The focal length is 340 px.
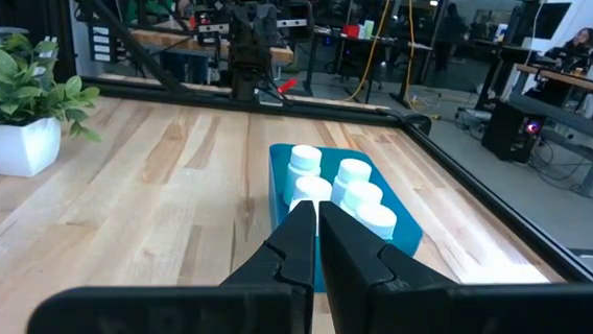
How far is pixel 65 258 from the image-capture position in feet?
0.961

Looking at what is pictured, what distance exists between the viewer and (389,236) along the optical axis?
0.289 metres

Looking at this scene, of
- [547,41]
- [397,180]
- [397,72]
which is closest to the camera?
[397,180]

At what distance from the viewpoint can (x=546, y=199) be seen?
2.661 meters

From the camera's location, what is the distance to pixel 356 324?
0.230 ft

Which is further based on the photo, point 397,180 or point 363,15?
point 363,15

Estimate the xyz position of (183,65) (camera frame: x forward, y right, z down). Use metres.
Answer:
(1.802, -0.609, -0.548)

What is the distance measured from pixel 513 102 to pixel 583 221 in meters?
1.413

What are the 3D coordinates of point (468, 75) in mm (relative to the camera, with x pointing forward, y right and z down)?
(5103, 2594, -1380)

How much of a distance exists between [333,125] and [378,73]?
462.0 cm

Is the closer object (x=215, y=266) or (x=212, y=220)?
(x=215, y=266)

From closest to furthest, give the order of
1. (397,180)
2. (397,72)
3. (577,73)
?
(397,180) → (577,73) → (397,72)

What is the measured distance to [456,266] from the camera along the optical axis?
36.5 cm

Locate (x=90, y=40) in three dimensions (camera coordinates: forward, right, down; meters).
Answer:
(1.639, -1.021, -0.628)

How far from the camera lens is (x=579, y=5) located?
3544mm

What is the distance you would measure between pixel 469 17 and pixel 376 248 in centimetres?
551.6

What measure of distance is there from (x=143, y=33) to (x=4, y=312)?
162.2cm

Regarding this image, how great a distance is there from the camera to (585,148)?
299.0 centimetres

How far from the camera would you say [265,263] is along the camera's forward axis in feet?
0.216

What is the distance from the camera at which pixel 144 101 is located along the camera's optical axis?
70.2 cm

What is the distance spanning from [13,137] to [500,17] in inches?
219.53

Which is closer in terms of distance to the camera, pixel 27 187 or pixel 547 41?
pixel 27 187

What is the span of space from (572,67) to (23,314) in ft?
13.650
